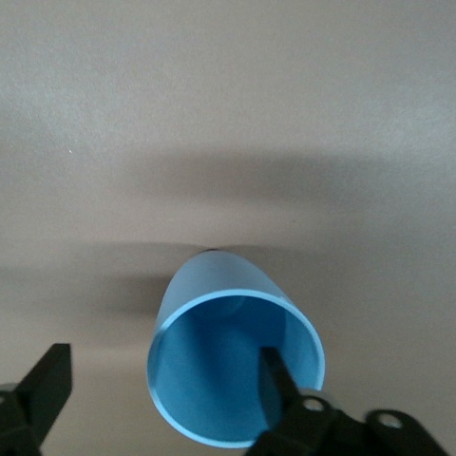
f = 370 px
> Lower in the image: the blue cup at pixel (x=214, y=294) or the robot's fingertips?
the robot's fingertips
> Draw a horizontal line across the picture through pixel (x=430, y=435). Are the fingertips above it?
yes
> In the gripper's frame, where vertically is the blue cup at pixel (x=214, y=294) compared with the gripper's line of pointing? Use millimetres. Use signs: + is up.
+37
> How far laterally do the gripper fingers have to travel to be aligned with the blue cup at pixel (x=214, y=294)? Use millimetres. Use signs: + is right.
+21
